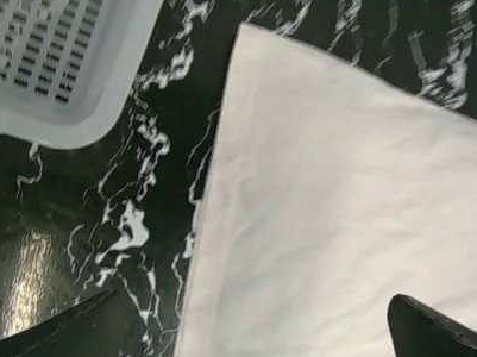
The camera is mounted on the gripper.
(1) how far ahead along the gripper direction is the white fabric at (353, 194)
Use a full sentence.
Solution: The white fabric at (353, 194) lies ahead of the gripper tips, along the gripper axis, by 250mm.
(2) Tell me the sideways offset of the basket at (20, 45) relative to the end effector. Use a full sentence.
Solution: Taken left-right from the claw, the basket is located 190mm left.
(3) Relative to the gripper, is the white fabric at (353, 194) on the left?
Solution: No.
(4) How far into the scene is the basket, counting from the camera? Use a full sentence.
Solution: By my estimate, the basket is 361mm from the camera.
